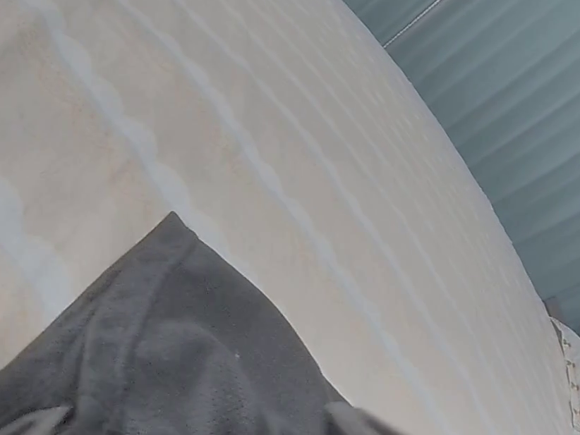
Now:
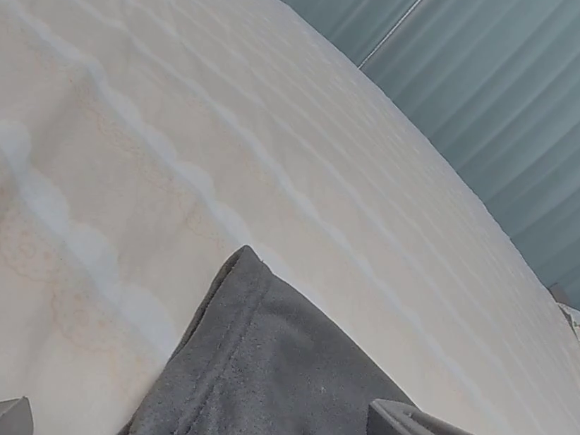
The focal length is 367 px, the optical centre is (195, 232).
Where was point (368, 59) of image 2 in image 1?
[395, 39]
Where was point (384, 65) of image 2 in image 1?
[410, 48]
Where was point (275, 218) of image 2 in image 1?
[224, 186]
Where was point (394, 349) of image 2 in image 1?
[337, 342]
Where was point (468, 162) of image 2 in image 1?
[483, 160]
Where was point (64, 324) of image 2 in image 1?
out of view
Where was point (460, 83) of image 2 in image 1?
[485, 78]
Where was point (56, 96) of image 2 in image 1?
[2, 41]
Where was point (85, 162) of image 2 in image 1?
[15, 109]
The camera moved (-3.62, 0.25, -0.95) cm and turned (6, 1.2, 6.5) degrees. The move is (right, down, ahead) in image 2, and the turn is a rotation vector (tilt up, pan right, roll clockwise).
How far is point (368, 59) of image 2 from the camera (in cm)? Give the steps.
In image 1: (395, 39)
Lens distortion: too large to triangulate
Estimated depth ≈ 131.3 cm
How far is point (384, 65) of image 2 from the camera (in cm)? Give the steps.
In image 1: (410, 48)
Lens distortion: too large to triangulate
Estimated depth ≈ 129.1 cm
